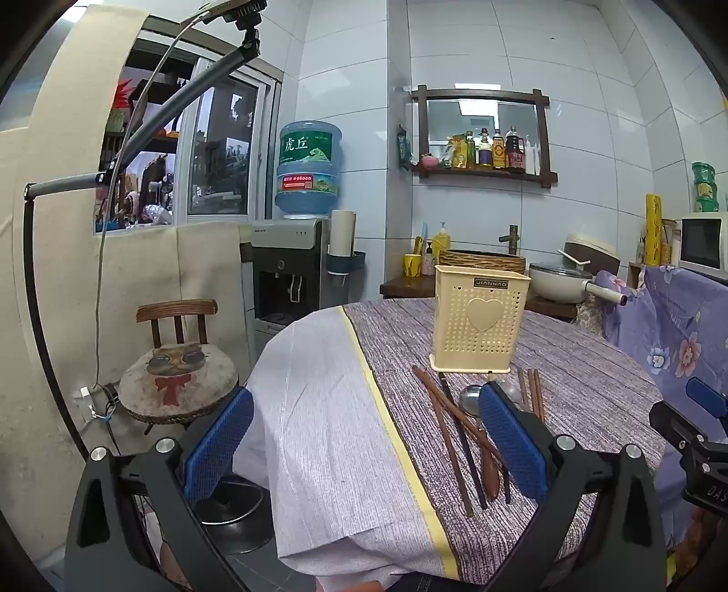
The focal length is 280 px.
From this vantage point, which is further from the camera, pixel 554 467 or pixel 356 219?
pixel 356 219

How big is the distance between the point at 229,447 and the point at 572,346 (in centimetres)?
65.2

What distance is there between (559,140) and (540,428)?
164.3 centimetres

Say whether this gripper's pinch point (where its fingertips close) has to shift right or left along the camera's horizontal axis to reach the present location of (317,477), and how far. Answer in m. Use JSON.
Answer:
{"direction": "left", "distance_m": 0.041}

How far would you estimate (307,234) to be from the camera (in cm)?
94.1

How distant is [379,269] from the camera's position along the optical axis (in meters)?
1.177

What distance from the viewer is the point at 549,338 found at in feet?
1.783

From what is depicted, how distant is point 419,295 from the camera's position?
3.513ft

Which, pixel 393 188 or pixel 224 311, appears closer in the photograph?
pixel 224 311

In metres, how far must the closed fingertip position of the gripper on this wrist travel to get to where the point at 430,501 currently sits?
0.148

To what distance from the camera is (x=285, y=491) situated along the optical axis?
0.682 ft

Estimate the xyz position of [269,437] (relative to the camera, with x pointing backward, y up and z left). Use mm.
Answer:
(-265, -142, 103)

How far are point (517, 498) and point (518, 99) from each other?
5.475 ft

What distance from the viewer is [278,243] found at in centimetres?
99.6

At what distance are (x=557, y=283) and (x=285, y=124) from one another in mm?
1386

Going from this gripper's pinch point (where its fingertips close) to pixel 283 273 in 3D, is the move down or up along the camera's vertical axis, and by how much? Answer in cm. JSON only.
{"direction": "up", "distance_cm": 15.7}

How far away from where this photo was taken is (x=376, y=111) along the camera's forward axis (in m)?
1.006

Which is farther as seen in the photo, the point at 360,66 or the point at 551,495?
the point at 360,66

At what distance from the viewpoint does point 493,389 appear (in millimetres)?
96

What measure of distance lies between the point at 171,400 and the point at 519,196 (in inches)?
62.79

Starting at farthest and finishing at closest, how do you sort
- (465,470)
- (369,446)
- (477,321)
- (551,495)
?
(477,321), (369,446), (465,470), (551,495)

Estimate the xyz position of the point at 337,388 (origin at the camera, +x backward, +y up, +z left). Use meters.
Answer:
(-0.362, -0.111, 0.036)

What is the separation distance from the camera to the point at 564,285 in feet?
2.692

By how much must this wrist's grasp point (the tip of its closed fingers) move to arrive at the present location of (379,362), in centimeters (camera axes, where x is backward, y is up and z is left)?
(-31.0, -5.5, -2.3)

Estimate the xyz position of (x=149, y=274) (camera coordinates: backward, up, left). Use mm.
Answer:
(-676, 97, 674)

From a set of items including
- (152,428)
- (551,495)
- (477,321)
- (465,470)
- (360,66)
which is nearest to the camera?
(551,495)

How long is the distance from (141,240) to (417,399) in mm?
868
